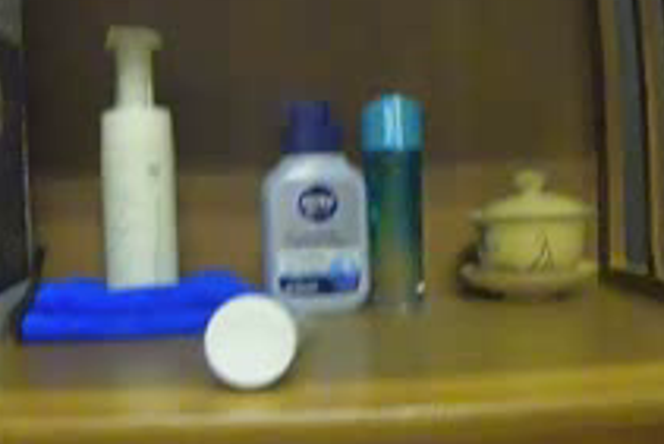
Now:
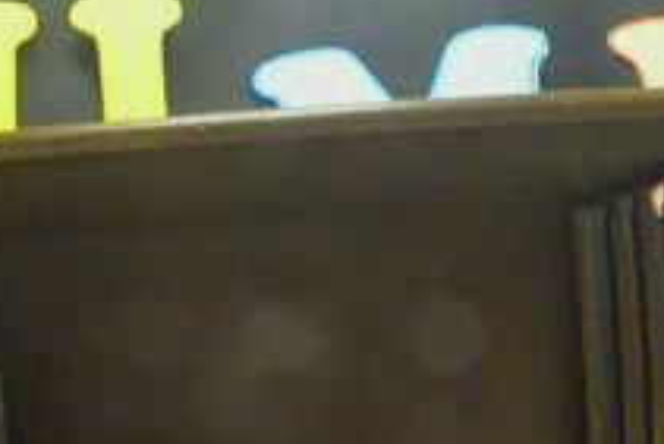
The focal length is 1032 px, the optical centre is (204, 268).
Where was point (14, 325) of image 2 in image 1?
out of view
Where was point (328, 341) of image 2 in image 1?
out of view
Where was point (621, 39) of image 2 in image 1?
out of view
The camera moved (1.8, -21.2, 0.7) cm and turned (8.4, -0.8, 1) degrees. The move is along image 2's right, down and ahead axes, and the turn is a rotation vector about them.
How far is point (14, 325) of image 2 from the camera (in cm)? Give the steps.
Match in image 1: out of view, so can't triangulate
Depth: about 71.7 cm
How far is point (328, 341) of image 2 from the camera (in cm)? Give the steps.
Match in image 1: out of view, so can't triangulate
Depth: about 70.8 cm
